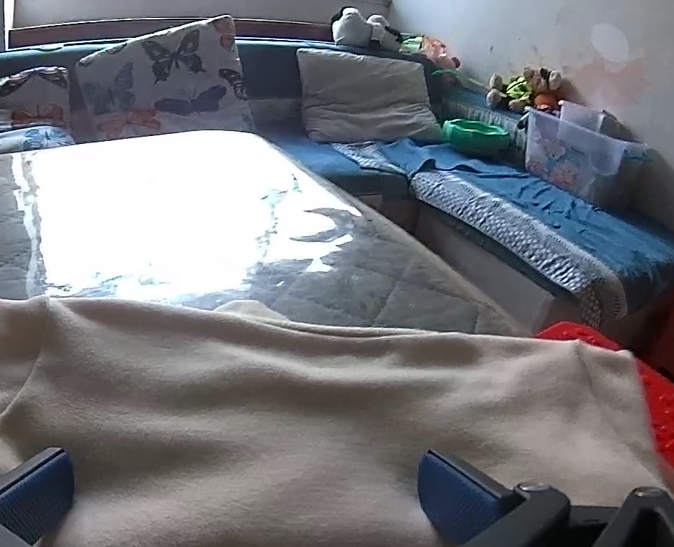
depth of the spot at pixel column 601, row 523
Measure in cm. Roughly 7.9 centimetres
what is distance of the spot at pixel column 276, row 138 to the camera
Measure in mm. Roughly 1946 millimetres
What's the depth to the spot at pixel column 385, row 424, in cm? Roughly 16.4 centimetres
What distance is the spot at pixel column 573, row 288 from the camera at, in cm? Roughly 119.1 centimetres
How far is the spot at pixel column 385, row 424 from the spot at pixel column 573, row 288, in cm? Roughly 116.8 centimetres
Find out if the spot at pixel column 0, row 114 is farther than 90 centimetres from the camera Yes
